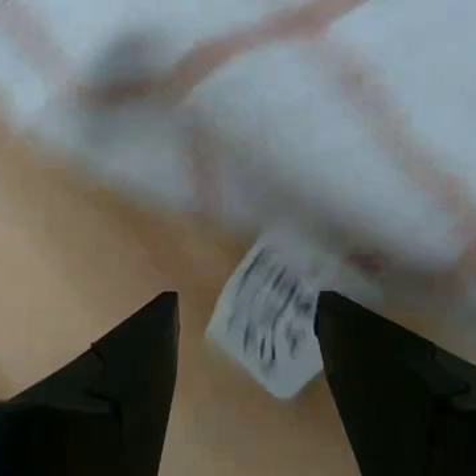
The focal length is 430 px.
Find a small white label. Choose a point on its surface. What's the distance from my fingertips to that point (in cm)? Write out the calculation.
Where the fingertips would meet: pixel (254, 313), depth ≈ 10.9 cm
Small white label: pixel (269, 317), depth ≈ 12.7 cm
Forward = object depth - fingertip depth = 12.7 - 10.9 = 1.8 cm
Right of the fingertips ≈ 0.6 cm
Down from the fingertips ≈ 0.4 cm
Straight-line distance = √(forward² + right² + down²) = √(1.8² + 0.6² + 0.4²) = 1.9 cm
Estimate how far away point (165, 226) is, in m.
0.142
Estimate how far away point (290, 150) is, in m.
0.123
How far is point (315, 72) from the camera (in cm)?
12.2
